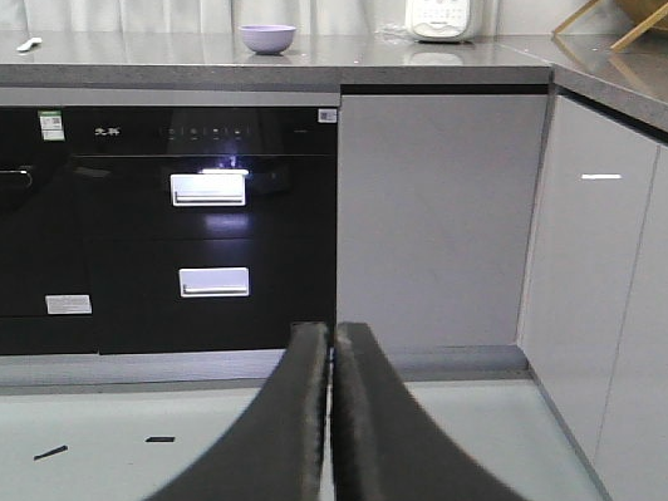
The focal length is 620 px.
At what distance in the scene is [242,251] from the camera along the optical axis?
1438mm

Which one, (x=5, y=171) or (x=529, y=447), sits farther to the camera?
(x=529, y=447)

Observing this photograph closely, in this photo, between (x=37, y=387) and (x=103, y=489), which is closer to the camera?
(x=103, y=489)

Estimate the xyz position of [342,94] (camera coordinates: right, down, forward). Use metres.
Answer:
(0.017, -0.328, 1.299)

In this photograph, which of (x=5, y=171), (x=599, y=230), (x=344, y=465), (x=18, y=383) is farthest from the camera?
(x=18, y=383)

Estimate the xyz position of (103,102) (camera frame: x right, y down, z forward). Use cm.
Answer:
(-47.0, -30.3, 126.6)

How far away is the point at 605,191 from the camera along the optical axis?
1141mm

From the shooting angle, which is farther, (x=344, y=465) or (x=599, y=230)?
(x=599, y=230)

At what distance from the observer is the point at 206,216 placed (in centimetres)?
138.9

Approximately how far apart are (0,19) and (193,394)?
123.8 centimetres

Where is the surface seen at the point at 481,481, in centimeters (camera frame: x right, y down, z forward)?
(1.7, 2.6, 7.3)

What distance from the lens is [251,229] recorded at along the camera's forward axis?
141.7cm

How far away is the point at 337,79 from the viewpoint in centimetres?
128.0

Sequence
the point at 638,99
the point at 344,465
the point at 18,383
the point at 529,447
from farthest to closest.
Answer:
the point at 18,383
the point at 529,447
the point at 638,99
the point at 344,465

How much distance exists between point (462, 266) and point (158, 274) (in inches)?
28.54

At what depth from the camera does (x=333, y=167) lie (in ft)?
4.46

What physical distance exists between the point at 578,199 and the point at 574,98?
0.686 feet

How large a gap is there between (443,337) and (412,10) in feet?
2.80

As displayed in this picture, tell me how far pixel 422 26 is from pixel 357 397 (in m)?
1.66

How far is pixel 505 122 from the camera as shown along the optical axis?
4.538 feet

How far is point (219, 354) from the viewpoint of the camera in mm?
1560

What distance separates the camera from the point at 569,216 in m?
1.30

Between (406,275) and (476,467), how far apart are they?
1479 millimetres
